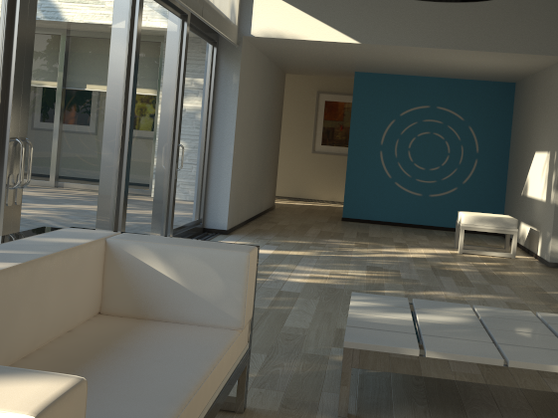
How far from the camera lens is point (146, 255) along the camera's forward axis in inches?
125

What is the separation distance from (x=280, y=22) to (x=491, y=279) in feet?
11.7

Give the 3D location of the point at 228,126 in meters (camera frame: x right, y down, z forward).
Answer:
(-0.56, -0.90, 9.67)

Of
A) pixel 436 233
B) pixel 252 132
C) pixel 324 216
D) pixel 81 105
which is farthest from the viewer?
pixel 324 216

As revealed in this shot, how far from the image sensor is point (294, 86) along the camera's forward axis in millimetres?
16817

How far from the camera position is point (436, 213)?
12.9 m

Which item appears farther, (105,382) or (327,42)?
(327,42)

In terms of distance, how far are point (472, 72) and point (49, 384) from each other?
10.9 metres

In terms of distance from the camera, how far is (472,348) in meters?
3.55

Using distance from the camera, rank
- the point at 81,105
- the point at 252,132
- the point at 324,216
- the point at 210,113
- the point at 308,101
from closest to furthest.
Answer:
the point at 81,105 < the point at 210,113 < the point at 252,132 < the point at 324,216 < the point at 308,101

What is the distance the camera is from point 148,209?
706 cm

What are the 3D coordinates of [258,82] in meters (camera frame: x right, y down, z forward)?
(-0.27, -1.61, 11.12)

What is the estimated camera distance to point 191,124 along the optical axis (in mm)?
8814

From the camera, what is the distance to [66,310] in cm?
284

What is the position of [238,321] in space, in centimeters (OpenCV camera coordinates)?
(-15, 40, 316)

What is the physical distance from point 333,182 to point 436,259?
7720mm

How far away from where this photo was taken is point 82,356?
261 centimetres

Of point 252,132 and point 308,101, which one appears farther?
point 308,101

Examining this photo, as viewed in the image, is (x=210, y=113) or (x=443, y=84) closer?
(x=210, y=113)

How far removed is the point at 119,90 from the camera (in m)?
5.64

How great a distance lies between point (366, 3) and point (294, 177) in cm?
770

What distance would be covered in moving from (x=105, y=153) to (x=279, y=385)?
2223 mm

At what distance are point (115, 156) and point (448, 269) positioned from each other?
156 inches
